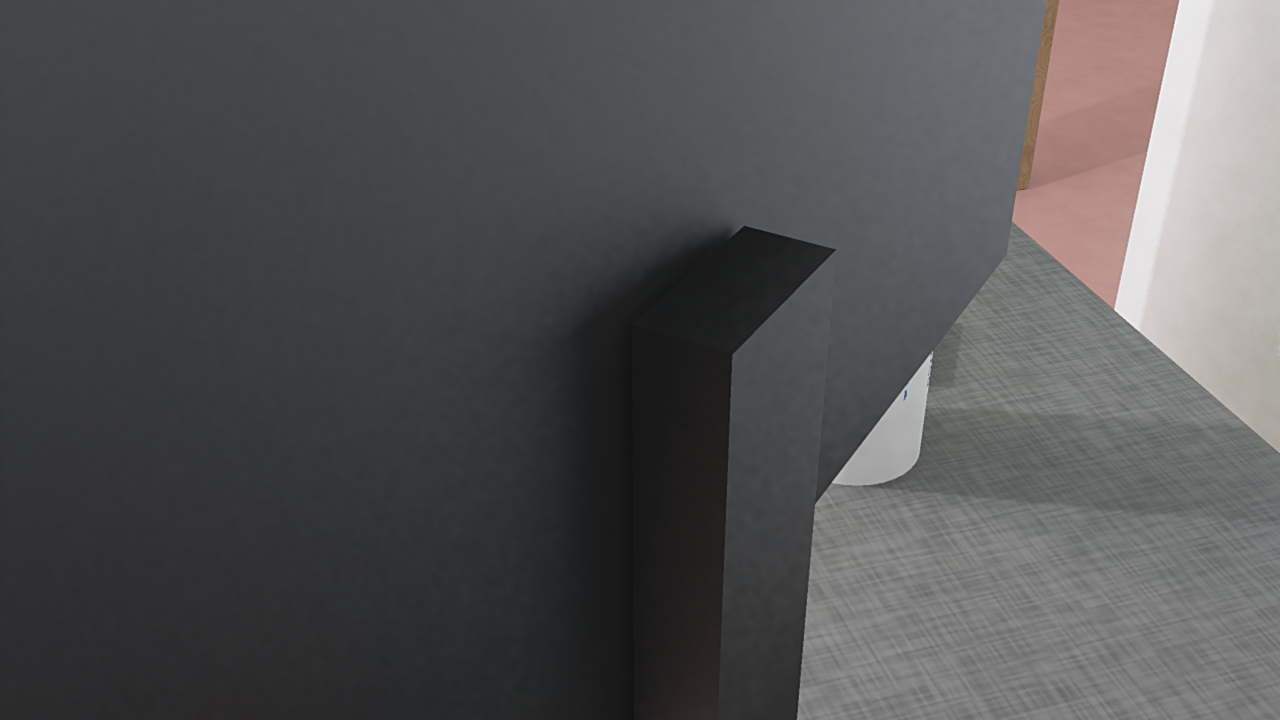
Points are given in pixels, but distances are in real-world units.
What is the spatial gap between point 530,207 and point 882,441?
1.534ft

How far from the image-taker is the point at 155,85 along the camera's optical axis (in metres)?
0.18

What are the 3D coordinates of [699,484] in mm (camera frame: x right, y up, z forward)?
(14, -29, 321)

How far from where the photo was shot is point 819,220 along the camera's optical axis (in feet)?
1.31

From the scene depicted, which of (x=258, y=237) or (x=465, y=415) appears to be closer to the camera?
(x=258, y=237)

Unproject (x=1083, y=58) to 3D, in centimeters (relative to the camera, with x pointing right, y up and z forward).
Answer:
(95.7, 65.1, 300.9)

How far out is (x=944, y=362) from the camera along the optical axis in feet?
2.66

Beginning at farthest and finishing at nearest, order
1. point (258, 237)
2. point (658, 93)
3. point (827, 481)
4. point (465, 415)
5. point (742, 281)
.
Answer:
point (827, 481) → point (742, 281) → point (658, 93) → point (465, 415) → point (258, 237)

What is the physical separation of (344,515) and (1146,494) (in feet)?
1.85

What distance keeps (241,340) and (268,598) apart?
0.154ft

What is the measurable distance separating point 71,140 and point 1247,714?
21.82 inches

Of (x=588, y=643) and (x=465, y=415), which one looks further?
(x=588, y=643)

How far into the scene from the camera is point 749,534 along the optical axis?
1.114 ft

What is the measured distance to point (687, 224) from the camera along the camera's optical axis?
32.3 cm

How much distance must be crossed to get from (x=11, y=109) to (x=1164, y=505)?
645 millimetres

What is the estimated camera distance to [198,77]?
0.18 meters

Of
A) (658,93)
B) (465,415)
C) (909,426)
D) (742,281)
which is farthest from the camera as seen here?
(909,426)

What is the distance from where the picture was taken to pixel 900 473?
2.362ft

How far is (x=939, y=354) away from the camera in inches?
32.24

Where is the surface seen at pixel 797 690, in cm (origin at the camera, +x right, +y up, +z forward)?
(4.7, -9.9, 41.7)

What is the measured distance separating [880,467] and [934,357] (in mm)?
130

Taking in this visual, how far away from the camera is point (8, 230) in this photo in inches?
6.40

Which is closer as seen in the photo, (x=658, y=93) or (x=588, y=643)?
(x=658, y=93)
